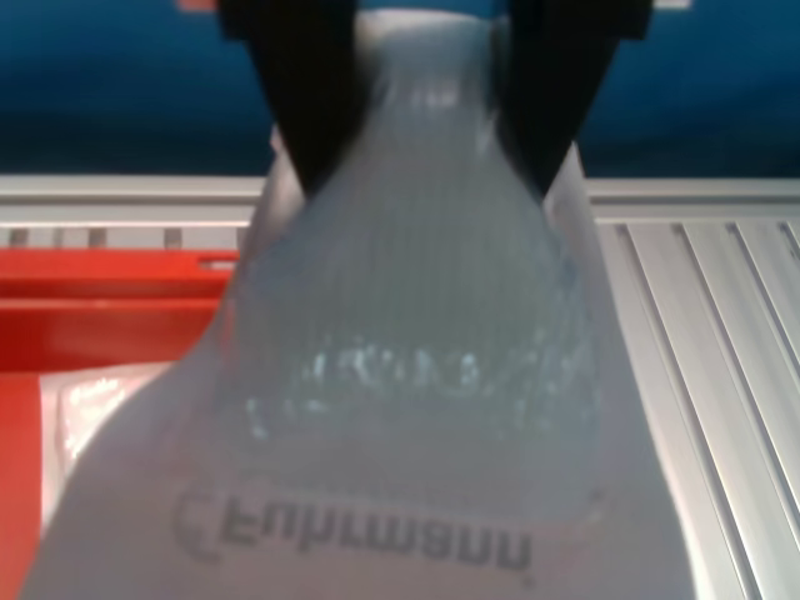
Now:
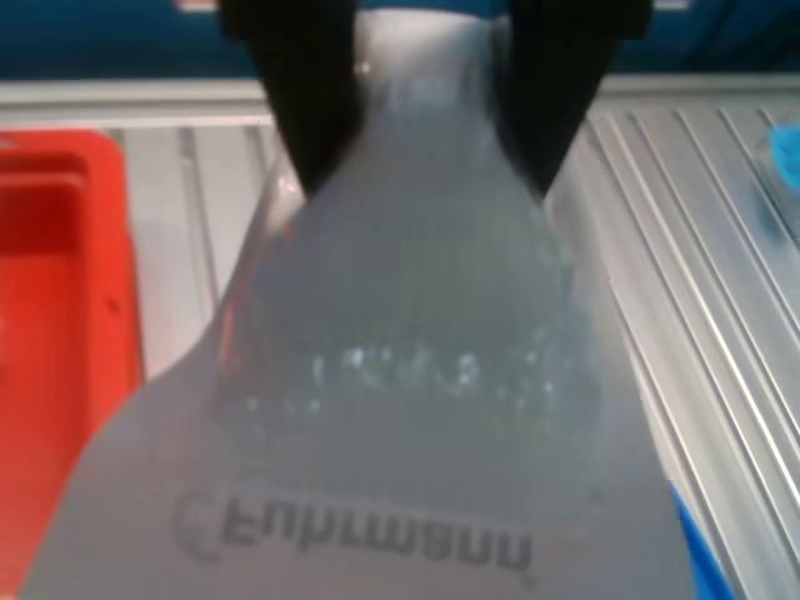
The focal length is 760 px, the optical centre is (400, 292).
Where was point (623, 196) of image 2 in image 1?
out of view
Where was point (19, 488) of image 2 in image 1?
out of view
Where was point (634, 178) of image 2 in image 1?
out of view
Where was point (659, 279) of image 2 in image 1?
out of view
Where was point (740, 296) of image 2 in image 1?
out of view
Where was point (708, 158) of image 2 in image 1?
out of view
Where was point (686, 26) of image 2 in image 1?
out of view
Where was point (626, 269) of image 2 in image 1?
out of view
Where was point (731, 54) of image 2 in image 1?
out of view
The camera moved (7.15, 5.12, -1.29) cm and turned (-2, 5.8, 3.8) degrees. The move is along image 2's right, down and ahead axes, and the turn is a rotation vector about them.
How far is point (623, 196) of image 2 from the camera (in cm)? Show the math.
Same point in image 1: out of view, so can't triangulate
Depth: about 52.5 cm
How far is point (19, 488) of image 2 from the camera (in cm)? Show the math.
Same point in image 1: out of view, so can't triangulate
Depth: about 33.8 cm
